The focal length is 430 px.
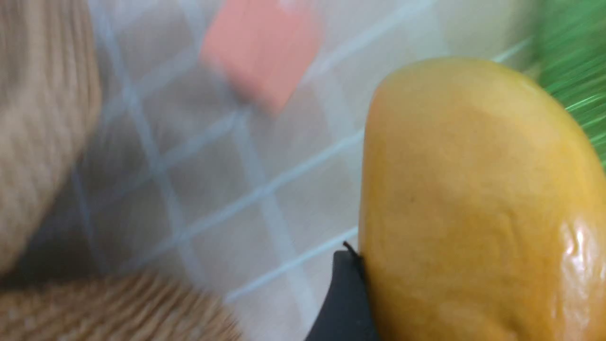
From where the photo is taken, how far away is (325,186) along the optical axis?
22.7 centimetres

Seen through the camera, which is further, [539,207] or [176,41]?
[176,41]

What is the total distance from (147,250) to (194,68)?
107mm

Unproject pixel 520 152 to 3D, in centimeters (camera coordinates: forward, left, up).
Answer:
(8.4, -4.2, 0.5)

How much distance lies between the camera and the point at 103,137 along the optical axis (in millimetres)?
258

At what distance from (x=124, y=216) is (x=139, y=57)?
0.305 feet

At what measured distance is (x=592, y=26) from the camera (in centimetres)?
18.3

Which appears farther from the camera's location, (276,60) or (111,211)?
(111,211)

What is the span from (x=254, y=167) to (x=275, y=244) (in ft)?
0.144

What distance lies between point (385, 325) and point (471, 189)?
0.034m

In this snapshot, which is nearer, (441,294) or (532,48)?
(441,294)

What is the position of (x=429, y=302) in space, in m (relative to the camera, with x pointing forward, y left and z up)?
(0.085, -0.024, -0.025)

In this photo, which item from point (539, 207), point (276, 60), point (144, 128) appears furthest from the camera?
point (144, 128)

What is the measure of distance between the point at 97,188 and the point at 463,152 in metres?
0.232

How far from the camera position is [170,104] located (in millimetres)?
250

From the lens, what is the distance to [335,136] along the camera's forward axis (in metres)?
0.225

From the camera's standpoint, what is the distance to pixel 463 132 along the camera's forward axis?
89 mm

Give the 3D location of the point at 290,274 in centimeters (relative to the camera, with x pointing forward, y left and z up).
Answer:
(22.9, 0.8, -5.3)

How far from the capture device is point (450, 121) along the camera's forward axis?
9.1cm

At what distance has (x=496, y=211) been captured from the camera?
0.082m

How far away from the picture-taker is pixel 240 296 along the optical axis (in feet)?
0.768

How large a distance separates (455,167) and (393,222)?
0.017m

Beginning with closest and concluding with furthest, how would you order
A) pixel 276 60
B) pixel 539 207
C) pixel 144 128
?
pixel 539 207
pixel 276 60
pixel 144 128
